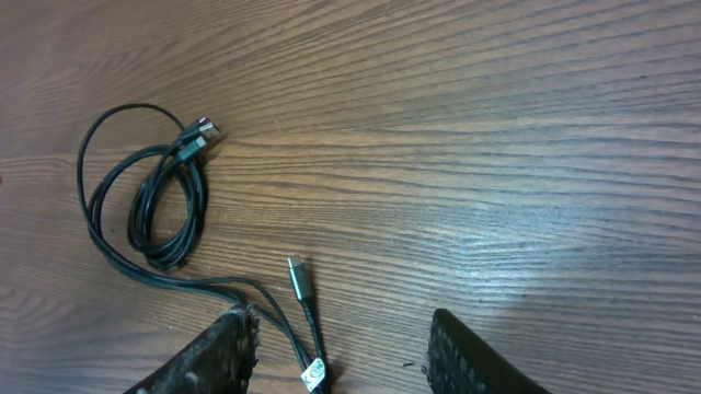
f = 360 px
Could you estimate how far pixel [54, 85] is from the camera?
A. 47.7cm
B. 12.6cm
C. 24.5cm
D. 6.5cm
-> A.
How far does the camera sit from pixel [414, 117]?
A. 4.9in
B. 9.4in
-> B.
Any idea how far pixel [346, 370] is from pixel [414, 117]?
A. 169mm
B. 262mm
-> A.
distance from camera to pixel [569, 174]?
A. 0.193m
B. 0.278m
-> A.
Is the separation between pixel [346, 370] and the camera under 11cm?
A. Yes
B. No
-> B.
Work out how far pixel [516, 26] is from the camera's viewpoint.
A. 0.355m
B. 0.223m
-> B.
